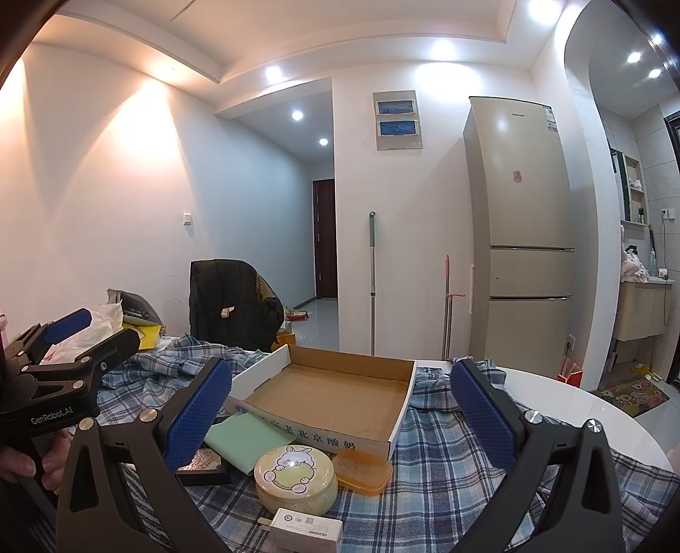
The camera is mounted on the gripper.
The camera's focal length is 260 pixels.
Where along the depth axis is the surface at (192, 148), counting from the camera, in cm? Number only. 184.4
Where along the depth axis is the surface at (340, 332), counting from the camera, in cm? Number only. 188.9
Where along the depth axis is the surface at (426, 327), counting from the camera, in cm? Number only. 169.0
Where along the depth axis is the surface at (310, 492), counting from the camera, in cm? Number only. 15.3
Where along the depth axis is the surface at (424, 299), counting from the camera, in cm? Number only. 167.4
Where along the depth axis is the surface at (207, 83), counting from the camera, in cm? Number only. 154.5
